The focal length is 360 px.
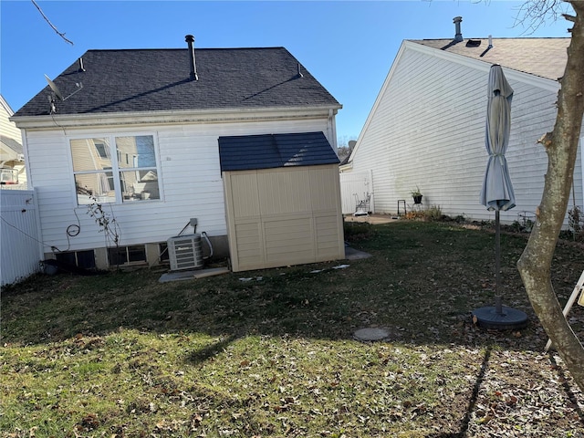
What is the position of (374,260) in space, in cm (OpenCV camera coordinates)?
(184, 92, 811)

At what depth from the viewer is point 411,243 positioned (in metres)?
9.87

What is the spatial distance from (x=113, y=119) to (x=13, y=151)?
379 inches

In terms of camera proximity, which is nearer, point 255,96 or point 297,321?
point 297,321

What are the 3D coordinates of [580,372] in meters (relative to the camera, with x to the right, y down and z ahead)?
(1.78, 0.95, 2.24)

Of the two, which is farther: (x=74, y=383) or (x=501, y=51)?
(x=501, y=51)

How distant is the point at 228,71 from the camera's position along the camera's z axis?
35.8ft

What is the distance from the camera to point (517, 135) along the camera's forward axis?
10570mm

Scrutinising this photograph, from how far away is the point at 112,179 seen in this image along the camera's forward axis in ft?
29.2

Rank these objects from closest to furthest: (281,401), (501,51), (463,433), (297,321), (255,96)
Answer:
(463,433)
(281,401)
(297,321)
(255,96)
(501,51)

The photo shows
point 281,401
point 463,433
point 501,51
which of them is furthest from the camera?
point 501,51

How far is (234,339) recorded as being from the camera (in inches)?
173

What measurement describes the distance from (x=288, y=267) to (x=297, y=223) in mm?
996

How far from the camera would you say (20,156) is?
15516mm

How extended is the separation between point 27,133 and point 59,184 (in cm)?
131

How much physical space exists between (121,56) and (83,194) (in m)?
5.06

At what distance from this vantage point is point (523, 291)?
5559 millimetres

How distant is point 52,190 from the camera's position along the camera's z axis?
28.3 feet

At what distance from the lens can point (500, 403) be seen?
2.88m

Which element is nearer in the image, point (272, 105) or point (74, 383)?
point (74, 383)

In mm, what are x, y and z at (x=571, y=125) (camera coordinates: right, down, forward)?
(1577, -527, 2053)

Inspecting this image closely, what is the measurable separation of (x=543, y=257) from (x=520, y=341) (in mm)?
2242

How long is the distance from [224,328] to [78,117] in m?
6.63
